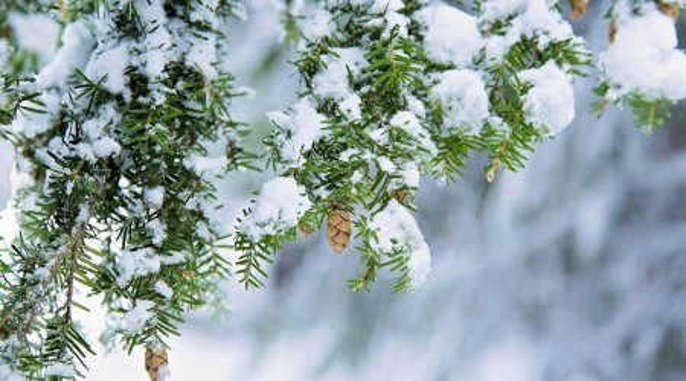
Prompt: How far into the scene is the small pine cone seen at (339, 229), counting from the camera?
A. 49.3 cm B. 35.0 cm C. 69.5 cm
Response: A.

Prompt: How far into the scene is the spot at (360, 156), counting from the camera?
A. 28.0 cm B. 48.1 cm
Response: B.

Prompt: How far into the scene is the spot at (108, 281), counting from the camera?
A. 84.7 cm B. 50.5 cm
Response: B.

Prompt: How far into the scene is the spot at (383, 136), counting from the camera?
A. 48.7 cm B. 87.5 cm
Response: A.

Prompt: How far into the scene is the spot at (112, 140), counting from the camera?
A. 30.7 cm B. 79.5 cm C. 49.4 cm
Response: C.

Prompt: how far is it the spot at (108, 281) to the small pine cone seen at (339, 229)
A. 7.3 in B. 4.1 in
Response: B.

